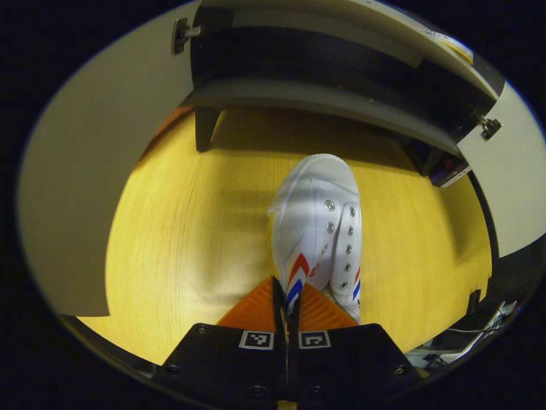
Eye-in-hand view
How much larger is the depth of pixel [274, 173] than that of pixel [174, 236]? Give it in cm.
5.9 cm
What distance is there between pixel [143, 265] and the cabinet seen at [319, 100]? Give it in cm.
29.2 cm
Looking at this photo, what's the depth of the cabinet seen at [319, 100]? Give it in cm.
16.2 cm
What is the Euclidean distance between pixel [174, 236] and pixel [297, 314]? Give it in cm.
16.9 cm
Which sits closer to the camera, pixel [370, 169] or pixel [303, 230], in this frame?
pixel [303, 230]
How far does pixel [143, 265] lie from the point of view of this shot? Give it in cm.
16.6 cm
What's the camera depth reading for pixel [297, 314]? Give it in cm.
9.0 cm
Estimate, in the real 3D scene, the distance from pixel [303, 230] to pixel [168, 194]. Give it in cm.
19.1 cm
